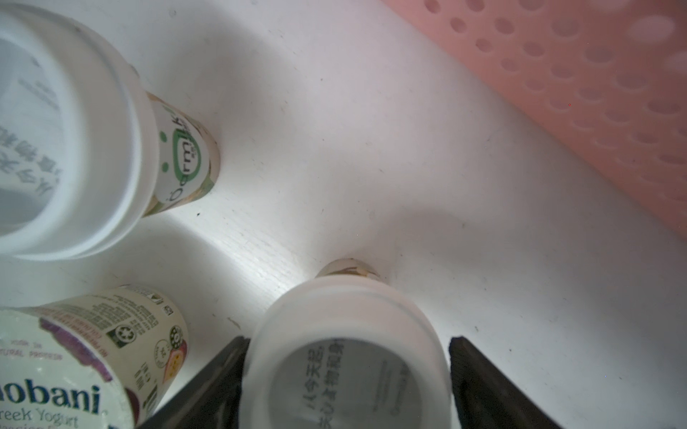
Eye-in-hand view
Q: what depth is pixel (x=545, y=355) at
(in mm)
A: Approximately 151 millimetres.
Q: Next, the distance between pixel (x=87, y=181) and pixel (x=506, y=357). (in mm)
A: Roughly 214 millimetres.
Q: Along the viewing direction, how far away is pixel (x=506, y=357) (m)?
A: Looks like 0.151 metres.
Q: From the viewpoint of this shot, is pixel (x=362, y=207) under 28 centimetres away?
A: yep
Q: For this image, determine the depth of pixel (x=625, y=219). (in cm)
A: Approximately 14.1 centimetres.
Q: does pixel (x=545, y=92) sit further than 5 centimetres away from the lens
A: yep
